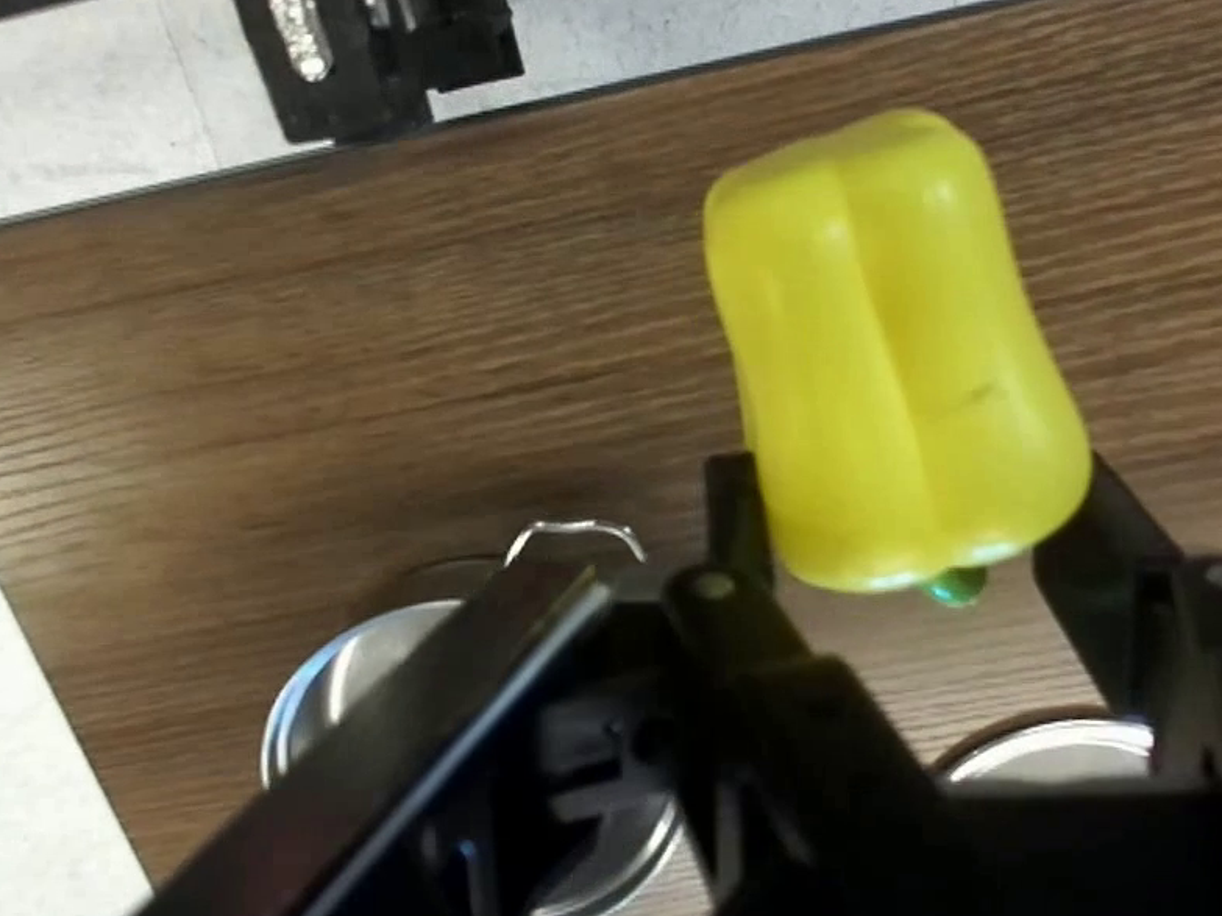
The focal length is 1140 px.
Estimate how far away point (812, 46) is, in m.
0.25
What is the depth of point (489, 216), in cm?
25.4
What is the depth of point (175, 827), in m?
0.32
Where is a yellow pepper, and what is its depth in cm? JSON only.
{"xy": [885, 326], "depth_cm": 14.8}
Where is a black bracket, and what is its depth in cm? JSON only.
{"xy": [342, 75], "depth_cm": 21.6}
